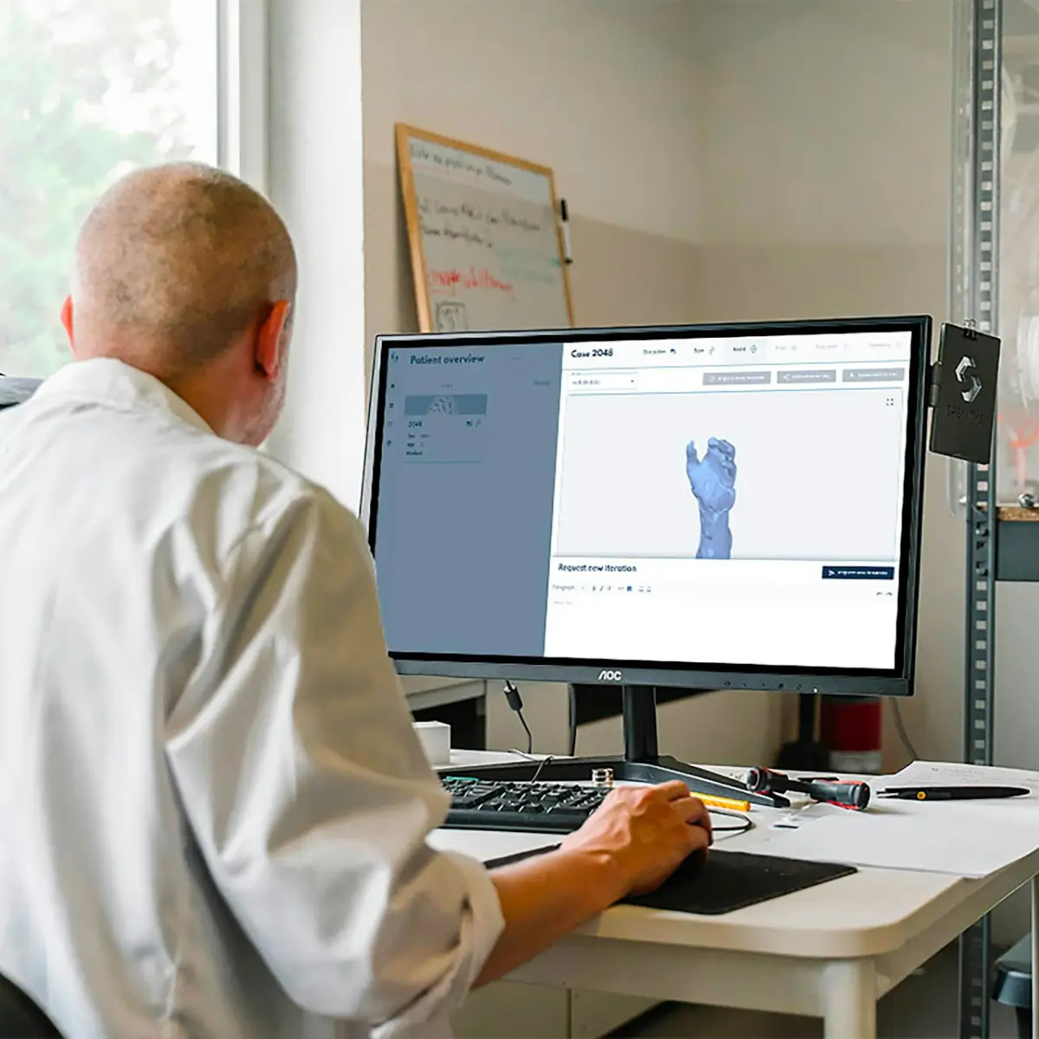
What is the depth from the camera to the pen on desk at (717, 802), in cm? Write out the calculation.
Opposite edges: (691, 796), (751, 806)
Physical size across the view ≈ 5.2 cm
Apparent size = sqrt((751 - 691)^2 + (806 - 796)^2) = 61 px
Focal length ≈ 2570 px
Depth = focal length * physical size / apparent size = 2570 * 5.2 / 61 = 219.1 cm
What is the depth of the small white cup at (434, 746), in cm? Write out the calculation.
Opposite edges: (431, 720), (432, 767)
Physical size across the view ≈ 4.4 cm
Apparent size = sqrt((432 - 431)^2 + (767 - 720)^2) = 47 px
Depth = focal length * physical size / apparent size = 2570 * 4.4 / 47 = 240.6 cm
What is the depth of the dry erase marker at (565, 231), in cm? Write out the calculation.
Opposite edges: (563, 198), (568, 265)
Physical size across the view ≈ 10.1 cm
Apparent size = sqrt((568 - 563)^2 + (265 - 198)^2) = 67 px
Depth = focal length * physical size / apparent size = 2570 * 10.1 / 67 = 387.4 cm
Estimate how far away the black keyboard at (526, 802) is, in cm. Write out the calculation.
Opposite edges: (441, 782), (611, 789)
Physical size across the view ≈ 14.1 cm
Apparent size = sqrt((611 - 441)^2 + (789 - 782)^2) = 170 px
Depth = focal length * physical size / apparent size = 2570 * 14.1 / 170 = 213.2 cm
